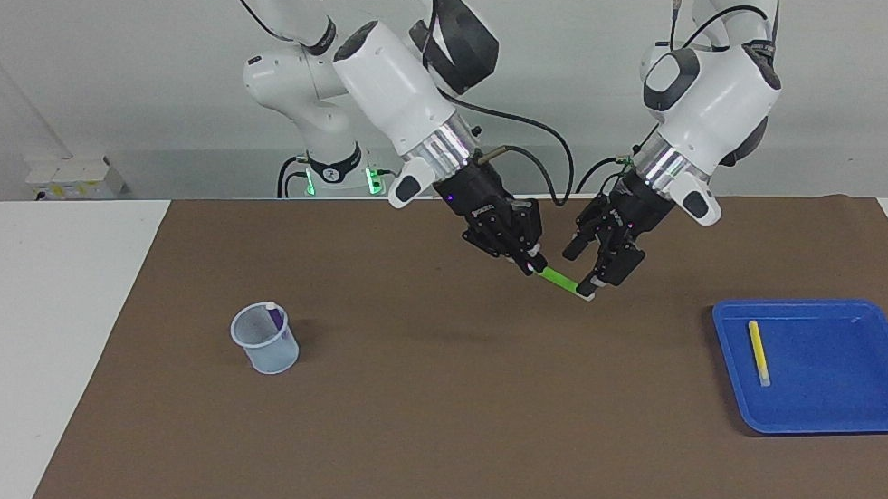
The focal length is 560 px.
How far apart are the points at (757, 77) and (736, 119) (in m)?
0.046
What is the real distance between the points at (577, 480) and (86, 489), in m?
0.761
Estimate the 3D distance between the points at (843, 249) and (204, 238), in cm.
134.0
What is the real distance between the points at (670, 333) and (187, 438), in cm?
85.4
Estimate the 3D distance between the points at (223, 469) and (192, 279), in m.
0.416
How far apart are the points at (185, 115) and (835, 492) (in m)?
1.984
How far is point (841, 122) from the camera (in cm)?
190.1
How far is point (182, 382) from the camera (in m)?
0.966
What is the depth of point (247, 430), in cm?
91.7
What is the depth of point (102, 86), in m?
1.664
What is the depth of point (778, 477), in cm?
88.2
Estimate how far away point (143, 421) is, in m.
0.921
